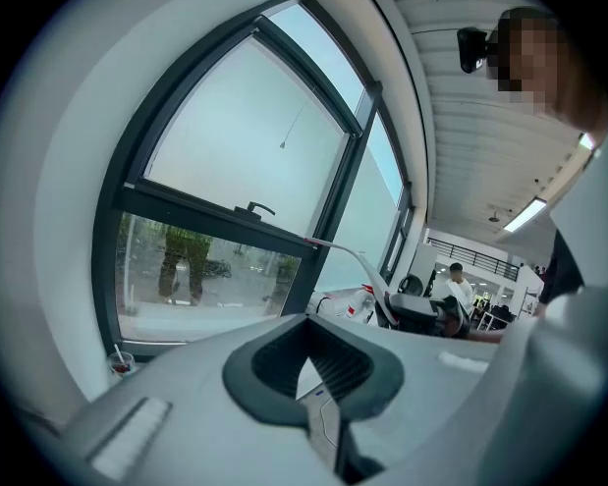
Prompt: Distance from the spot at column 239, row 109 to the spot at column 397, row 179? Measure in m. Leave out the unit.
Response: 2.21

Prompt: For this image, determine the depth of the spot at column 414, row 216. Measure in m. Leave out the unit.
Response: 2.84

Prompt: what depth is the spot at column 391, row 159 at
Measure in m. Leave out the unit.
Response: 1.53

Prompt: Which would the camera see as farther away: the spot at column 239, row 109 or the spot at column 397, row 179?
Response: spot at column 397, row 179

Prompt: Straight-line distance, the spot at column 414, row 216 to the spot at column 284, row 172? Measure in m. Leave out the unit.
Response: 3.41

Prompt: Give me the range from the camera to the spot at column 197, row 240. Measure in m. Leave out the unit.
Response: 0.50

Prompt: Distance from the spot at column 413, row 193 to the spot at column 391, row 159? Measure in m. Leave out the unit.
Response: 1.32

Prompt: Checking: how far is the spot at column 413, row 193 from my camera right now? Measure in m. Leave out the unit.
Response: 2.38

